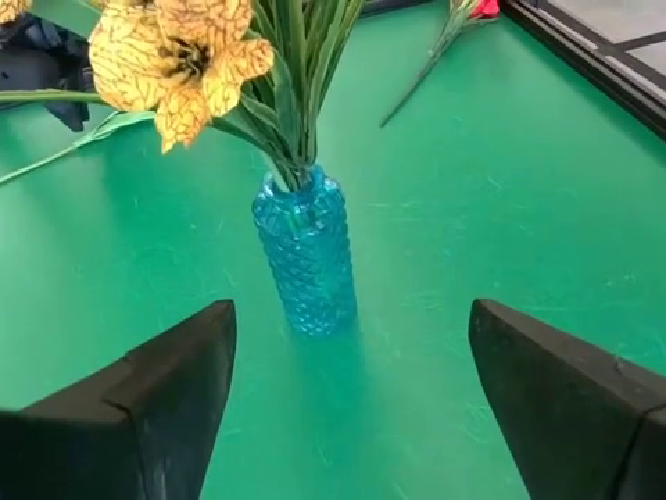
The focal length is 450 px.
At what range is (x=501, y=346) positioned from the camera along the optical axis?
0.10m

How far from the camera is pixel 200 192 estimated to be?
446 millimetres

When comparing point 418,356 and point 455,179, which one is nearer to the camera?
point 418,356

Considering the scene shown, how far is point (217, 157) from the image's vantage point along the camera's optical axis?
477 mm

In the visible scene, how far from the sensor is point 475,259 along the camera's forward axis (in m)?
0.36

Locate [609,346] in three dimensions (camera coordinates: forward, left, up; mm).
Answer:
(309, -185, -64)

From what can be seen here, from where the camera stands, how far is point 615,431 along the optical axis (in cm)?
6.6

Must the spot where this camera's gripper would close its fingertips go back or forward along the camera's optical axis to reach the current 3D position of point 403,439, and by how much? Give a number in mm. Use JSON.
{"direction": "forward", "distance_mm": 174}

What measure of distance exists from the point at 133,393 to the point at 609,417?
0.07 m

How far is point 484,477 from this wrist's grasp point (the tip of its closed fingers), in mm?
212

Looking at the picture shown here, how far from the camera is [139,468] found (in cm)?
5.7

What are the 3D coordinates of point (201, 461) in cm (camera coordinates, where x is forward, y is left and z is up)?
(8.1, 2.4, -3.9)

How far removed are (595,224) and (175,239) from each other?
14.20 inches

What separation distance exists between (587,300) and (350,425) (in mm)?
192

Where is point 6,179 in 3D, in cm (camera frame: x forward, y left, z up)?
(49.3, 37.7, 8.1)

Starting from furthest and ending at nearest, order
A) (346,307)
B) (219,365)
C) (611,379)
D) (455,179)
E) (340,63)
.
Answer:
1. (340,63)
2. (455,179)
3. (346,307)
4. (219,365)
5. (611,379)

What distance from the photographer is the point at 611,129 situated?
1.447ft

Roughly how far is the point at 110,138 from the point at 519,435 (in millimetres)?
554

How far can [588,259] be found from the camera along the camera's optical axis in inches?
13.90

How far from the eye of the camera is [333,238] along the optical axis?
0.830 feet

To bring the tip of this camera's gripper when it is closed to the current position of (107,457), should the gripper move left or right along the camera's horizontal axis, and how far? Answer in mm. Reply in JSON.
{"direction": "left", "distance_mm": 30}

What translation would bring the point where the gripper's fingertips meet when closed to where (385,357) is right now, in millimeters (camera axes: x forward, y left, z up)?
(209, -32, -58)

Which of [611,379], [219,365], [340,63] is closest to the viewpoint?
[611,379]

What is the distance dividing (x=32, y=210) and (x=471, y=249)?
1.446 feet

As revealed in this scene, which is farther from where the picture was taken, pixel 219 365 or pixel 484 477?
pixel 484 477

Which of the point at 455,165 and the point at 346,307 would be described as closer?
the point at 346,307

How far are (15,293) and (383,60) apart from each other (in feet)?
1.57
